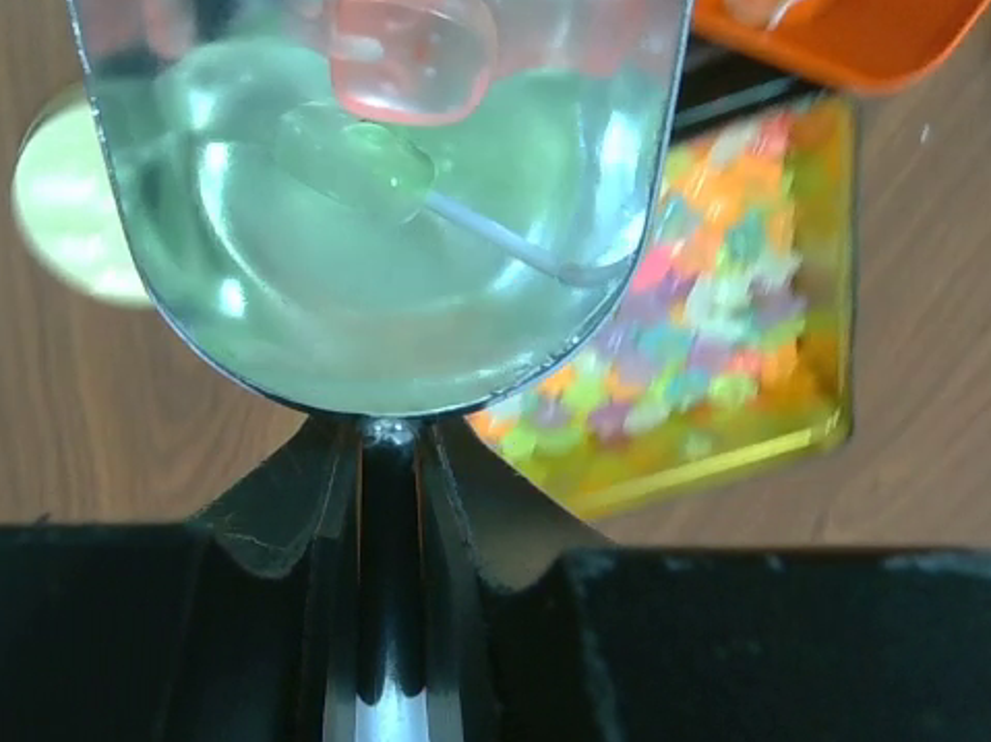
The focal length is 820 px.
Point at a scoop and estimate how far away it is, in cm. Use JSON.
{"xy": [257, 259], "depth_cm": 9.9}
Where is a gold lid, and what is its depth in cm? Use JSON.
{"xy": [71, 218], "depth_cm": 28.2}
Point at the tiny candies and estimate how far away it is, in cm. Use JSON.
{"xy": [723, 300], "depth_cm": 33.0}
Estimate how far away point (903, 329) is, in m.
0.370
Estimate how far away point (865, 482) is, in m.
0.437
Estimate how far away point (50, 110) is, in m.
0.266
